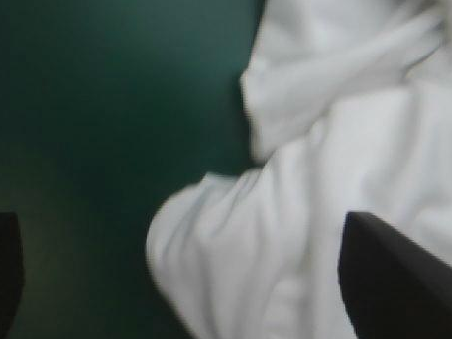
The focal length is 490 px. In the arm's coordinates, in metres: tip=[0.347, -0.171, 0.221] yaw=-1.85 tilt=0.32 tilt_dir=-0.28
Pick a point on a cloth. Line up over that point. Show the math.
Cloth: pixel (373, 76)
Going straight down, the gripper lands at: (183, 166)
Gap right in the image ≈ 0.097 m
Gap up in the image ≈ 0.045 m
Image right, in the arm's axes = (cos(yaw), sin(yaw)) = (cos(-1.85), sin(-1.85)) = (-0.276, -0.961)
Image up, in the arm's axes = (-sin(yaw), cos(yaw)) = (0.961, -0.276)
Move = gap right · image right + gap up · image up = 0.097 · (-0.276, -0.961) + 0.045 · (0.961, -0.276) = (0.016, -0.106) m
New position = tip + move = (0.347, -0.171) + (0.016, -0.106) = (0.363, -0.277) m
Distance to move = √(0.016² + (-0.106)²) = 0.107 m
Lined up already (within 0.02 m)? 0.107 ≥ 0.02, so no
